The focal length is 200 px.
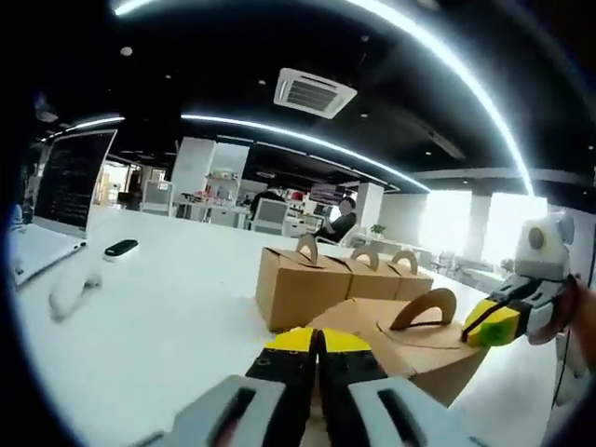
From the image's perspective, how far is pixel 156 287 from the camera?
213 mm

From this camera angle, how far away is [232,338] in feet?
0.586

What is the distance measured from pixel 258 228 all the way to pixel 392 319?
2.592m

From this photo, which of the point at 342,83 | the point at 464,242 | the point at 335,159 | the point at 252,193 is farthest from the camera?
the point at 252,193

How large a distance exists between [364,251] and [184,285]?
291 millimetres

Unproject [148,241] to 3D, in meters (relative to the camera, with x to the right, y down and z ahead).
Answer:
(-0.425, 0.003, 0.375)

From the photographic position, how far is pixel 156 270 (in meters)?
0.259

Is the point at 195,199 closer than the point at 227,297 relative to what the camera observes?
No

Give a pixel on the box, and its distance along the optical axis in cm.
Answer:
(411, 348), 9.2 cm

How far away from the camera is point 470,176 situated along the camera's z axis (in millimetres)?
2838

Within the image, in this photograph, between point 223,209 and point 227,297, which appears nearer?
point 227,297

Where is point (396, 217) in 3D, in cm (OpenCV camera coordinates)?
(237.3, -65.3, 527.1)

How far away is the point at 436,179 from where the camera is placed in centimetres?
402.6

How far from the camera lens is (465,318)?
1.097 feet

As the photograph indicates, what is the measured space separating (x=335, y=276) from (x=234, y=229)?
0.843 meters

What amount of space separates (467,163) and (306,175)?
4414 millimetres

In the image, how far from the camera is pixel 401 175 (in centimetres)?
435.0

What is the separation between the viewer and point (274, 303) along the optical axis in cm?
20.7
